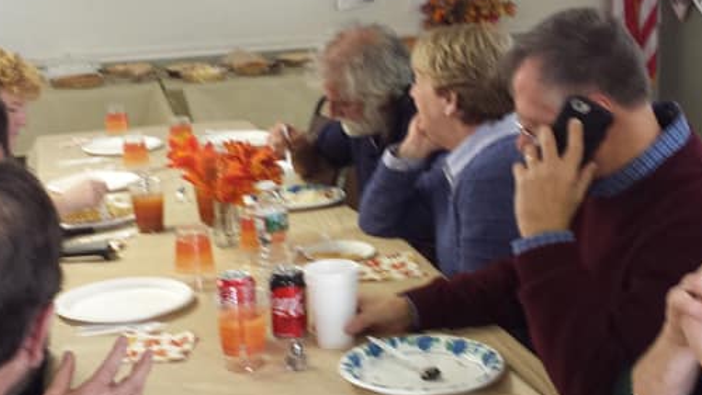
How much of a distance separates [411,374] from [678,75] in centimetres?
441

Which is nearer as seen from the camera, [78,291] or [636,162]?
[636,162]

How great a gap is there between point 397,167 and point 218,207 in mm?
482

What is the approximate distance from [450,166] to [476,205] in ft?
0.84

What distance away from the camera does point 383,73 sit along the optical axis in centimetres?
329

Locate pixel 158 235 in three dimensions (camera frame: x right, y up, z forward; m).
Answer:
(-0.48, -0.10, 2.84)

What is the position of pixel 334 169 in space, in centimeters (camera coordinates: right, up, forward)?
(-6, 9, 372)

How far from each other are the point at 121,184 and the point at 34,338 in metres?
2.35

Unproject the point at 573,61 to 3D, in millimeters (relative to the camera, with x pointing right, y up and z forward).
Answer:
(397, 243, 2007)

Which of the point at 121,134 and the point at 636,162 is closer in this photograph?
the point at 636,162

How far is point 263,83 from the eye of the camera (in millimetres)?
5182

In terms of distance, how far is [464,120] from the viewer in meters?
2.72

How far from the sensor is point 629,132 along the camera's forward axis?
193cm

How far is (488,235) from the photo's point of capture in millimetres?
2385

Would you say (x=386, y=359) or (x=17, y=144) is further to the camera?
(x=17, y=144)

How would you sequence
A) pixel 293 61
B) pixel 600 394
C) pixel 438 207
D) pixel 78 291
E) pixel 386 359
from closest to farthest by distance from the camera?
pixel 600 394, pixel 386 359, pixel 78 291, pixel 438 207, pixel 293 61

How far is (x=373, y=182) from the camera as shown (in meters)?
2.92

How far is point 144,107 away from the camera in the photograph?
515 centimetres

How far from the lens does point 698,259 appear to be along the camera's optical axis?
1711 millimetres

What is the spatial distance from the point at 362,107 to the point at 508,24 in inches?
109

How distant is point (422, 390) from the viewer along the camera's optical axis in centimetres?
169

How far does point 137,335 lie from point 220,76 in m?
3.30

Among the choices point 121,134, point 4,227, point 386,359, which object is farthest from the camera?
point 121,134
